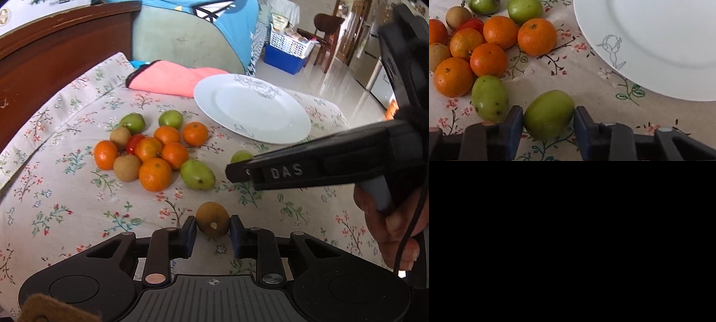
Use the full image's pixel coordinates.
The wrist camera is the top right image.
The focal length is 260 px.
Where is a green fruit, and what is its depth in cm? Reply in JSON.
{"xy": [549, 114], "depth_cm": 13.9}
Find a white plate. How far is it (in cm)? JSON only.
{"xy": [675, 60], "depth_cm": 18.6}
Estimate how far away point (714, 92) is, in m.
0.155
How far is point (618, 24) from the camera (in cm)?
21.6
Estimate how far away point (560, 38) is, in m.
0.228
